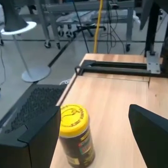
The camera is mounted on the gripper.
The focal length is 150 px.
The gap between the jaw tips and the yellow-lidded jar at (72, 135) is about 88 mm.
